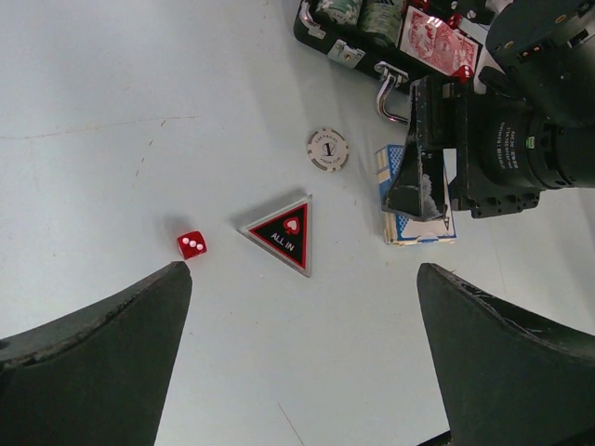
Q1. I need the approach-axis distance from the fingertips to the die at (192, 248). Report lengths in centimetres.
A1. About 9.0 centimetres, forward only.

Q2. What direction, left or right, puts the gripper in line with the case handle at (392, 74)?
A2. Going by the photo, right.

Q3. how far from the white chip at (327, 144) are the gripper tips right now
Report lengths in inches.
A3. The gap is 9.2 inches.

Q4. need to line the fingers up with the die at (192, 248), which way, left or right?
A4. I'm going with left.

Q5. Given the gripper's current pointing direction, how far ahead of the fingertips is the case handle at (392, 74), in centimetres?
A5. The case handle at (392, 74): 25.9 centimetres.

